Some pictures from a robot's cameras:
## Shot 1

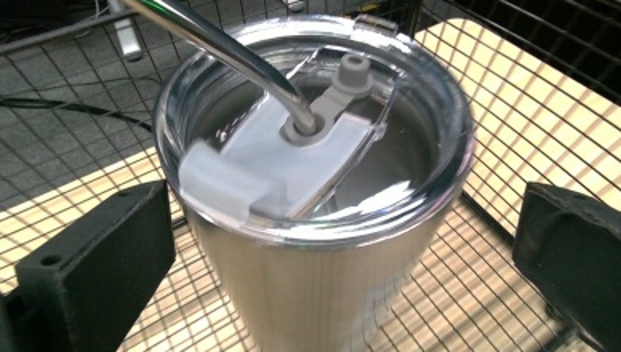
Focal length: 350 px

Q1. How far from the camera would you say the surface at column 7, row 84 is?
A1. 134.0 centimetres

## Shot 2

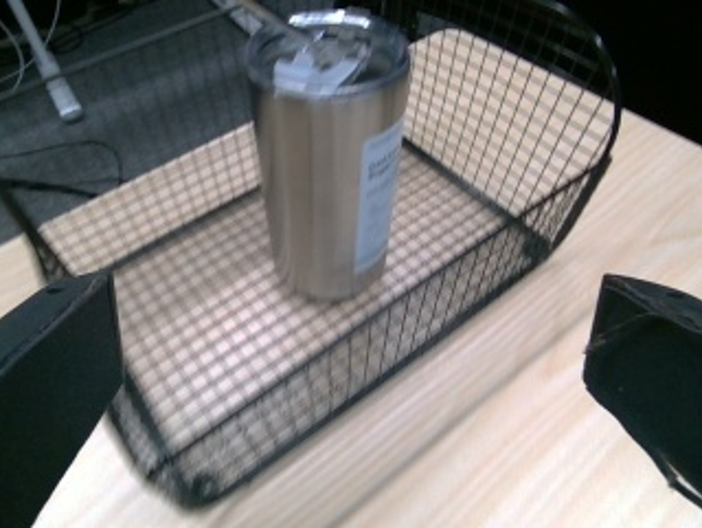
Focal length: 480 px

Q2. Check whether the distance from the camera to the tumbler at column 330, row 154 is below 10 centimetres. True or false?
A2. False

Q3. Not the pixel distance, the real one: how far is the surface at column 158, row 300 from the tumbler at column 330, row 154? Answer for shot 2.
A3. 18.9 centimetres

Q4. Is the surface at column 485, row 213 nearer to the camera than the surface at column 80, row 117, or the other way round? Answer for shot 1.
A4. The surface at column 485, row 213

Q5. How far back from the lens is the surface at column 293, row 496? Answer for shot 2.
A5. 27.9 centimetres

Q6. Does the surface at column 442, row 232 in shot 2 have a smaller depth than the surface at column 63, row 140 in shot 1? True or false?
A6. True

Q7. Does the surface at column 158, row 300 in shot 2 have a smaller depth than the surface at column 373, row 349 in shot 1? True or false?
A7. False

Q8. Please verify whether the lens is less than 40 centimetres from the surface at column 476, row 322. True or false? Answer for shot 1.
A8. True

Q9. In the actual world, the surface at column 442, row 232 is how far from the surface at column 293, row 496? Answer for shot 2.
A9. 23.4 centimetres

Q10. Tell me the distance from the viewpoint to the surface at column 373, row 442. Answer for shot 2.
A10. 29.9 centimetres

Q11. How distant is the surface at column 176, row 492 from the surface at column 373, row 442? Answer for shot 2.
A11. 12.0 centimetres

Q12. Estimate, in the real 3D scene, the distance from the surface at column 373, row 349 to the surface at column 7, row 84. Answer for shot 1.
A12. 171.8 centimetres

